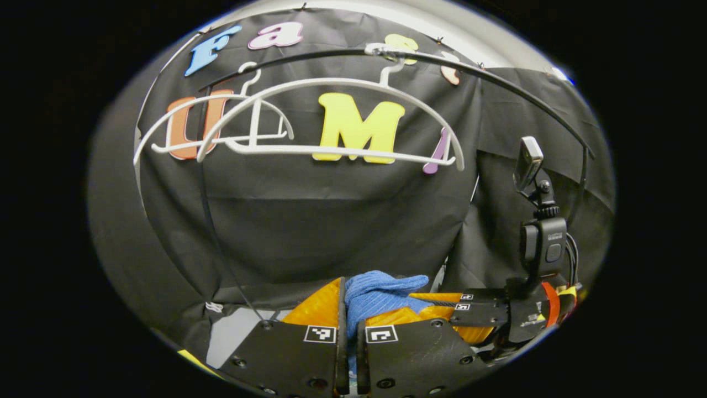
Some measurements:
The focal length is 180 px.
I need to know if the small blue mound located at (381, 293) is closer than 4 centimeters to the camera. No
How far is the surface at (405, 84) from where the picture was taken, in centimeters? 56.9 centimeters
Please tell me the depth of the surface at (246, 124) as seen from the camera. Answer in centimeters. 46.8 centimeters
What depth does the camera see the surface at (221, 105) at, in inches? 15.1 inches
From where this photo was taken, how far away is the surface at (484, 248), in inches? 30.3 inches
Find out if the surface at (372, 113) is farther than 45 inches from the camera No
